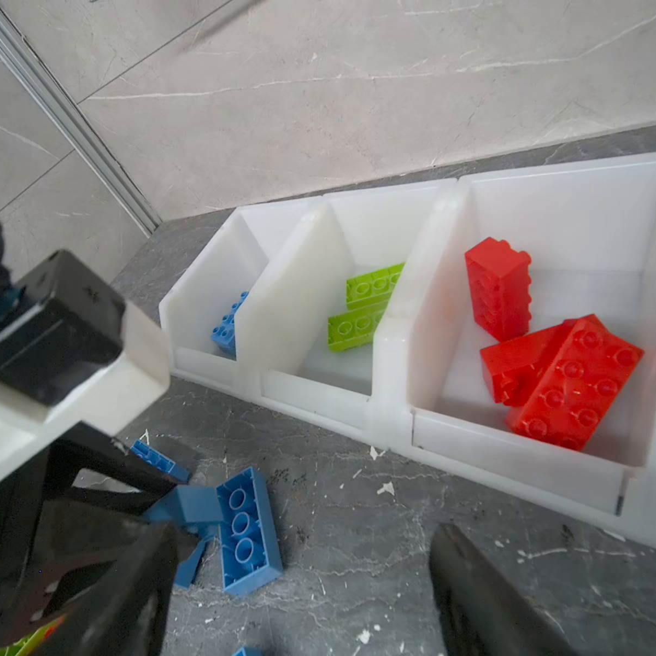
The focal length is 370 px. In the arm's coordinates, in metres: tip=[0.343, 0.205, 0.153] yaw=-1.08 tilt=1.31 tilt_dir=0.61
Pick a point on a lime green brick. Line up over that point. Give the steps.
Lime green brick: at (368, 290)
Going straight down, the gripper lands at: (418, 635)
Gap right in the image ≈ 0.015 m (as if seen from straight overhead; perspective puts the point's pixel left of the landing spot)
Gap up in the image ≈ 0.225 m
Image right, in the arm's axes = (cos(yaw), sin(yaw)) = (cos(-1.08), sin(-1.08)) = (0.471, -0.882)
Image up, in the arm's axes = (-sin(yaw), cos(yaw)) = (0.882, 0.471)
Move = gap right × image right + gap up × image up = 0.015 × (0.471, -0.882) + 0.225 × (0.882, 0.471) = (0.206, 0.093) m
Goal = tip + move = (0.343, 0.205) + (0.206, 0.093) = (0.549, 0.298) m
Length of the move = √(0.206² + 0.093²) = 0.226 m
Lined up before moving (within 0.02 m)? 0.226 ≥ 0.02, so no
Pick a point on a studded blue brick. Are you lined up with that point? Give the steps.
Studded blue brick: at (223, 335)
Going straight down, the gripper lands at: (418, 635)
Gap right in the image ≈ -0.137 m
Gap up in the image ≈ 0.232 m
Image right, in the arm's axes = (cos(yaw), sin(yaw)) = (cos(-1.08), sin(-1.08)) = (0.471, -0.882)
Image up, in the arm's axes = (-sin(yaw), cos(yaw)) = (0.882, 0.471)
Move = gap right × image right + gap up × image up = -0.137 × (0.471, -0.882) + 0.232 × (0.882, 0.471) = (0.140, 0.230) m
Goal = tip + move = (0.343, 0.205) + (0.140, 0.230) = (0.483, 0.435) m
Length of the move = √(0.140² + 0.230²) = 0.269 m
Lined up (within 0.02 m)? 0.269 ≥ 0.02, so no
